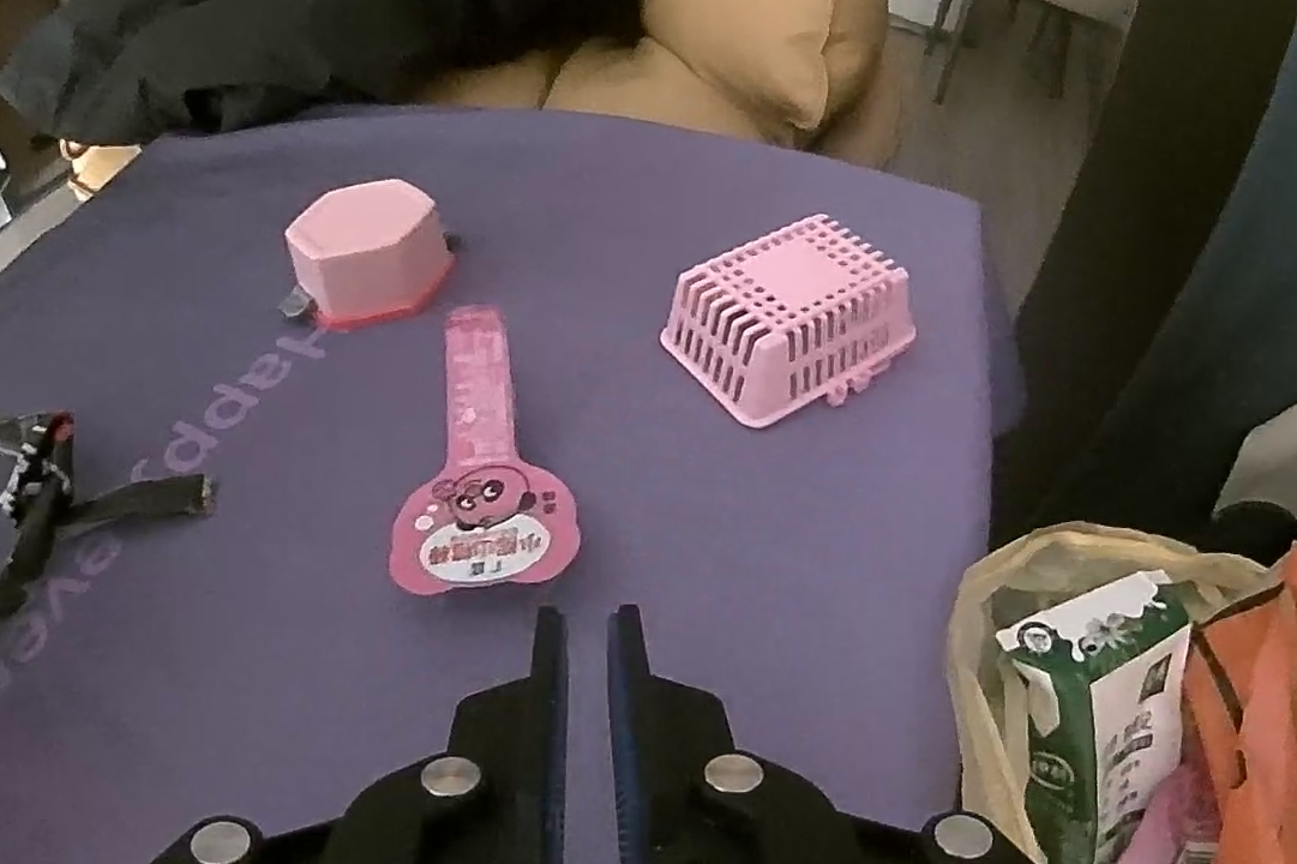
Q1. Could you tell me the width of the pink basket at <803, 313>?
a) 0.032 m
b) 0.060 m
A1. b

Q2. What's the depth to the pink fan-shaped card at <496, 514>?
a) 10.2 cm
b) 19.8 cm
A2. b

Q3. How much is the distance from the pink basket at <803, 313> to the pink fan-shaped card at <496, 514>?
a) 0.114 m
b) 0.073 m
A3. a

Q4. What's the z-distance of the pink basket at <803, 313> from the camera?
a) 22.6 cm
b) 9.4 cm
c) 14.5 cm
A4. a

